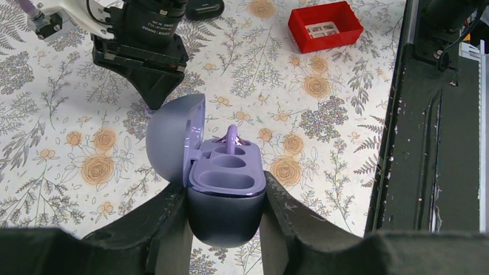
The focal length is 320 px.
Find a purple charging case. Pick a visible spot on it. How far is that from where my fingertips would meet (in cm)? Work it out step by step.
Where the fingertips would meet: pixel (226, 178), depth ≈ 14.9 cm
Purple charging case: pixel (212, 165), depth ≈ 11.7 cm
Ahead = object depth - fingertip depth = 11.7 - 14.9 = -3.2 cm
Right of the fingertips ≈ -0.4 cm
Down from the fingertips ≈ -0.8 cm
Straight-line distance = sqrt(ahead^2 + right^2 + down^2) = sqrt((-3.2)^2 + (-0.4)^2 + (-0.8)^2) = 3.3 cm
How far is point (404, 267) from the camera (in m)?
0.032
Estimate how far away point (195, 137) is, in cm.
12.5
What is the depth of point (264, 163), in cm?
41.5
